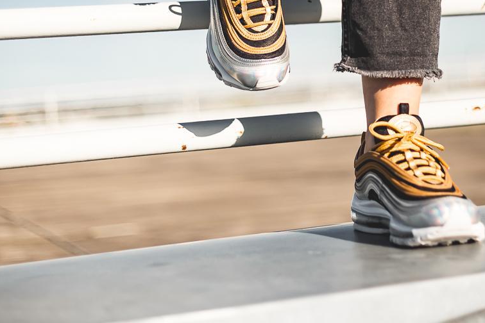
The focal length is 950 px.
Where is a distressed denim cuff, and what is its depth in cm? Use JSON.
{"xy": [390, 68], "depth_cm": 126.4}
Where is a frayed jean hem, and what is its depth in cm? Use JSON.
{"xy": [388, 73], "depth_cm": 126.4}
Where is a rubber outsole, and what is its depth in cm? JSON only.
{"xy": [416, 233], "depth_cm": 116.2}
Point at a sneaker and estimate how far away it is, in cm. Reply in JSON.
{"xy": [247, 15], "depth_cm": 136.0}
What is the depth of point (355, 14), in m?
1.28
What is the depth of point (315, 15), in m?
1.55
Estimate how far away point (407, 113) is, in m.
1.28
